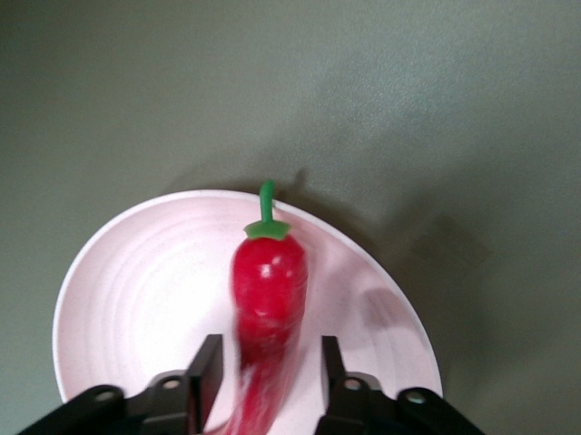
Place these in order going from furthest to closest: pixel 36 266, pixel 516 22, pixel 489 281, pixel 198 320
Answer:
pixel 36 266 → pixel 198 320 → pixel 489 281 → pixel 516 22

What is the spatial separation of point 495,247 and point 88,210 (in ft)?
0.679

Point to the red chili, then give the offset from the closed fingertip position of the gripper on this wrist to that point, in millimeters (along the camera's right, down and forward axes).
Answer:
[270, 290], offset (2, -36, -33)

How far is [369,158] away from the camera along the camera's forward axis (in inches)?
6.14

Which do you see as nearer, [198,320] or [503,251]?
[503,251]

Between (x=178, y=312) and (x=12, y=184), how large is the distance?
12.6 centimetres

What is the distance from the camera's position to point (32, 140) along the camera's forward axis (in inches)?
7.65

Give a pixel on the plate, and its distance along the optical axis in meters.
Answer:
(137, 290), 0.187 meters

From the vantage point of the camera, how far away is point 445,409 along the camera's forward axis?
102mm

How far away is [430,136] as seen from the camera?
5.86 inches

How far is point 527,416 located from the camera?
16.2cm

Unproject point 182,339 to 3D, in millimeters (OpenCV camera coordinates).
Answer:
(-60, 64, 189)

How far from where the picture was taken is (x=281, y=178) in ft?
0.545

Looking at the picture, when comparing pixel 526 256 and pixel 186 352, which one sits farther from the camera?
pixel 186 352

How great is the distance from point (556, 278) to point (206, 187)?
0.163 meters

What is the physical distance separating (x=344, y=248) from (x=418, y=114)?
0.065 m

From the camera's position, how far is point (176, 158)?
0.176 m

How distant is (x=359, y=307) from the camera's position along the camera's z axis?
0.164 m

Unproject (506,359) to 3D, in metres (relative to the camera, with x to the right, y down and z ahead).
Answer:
(0.097, 0.063, 0.160)
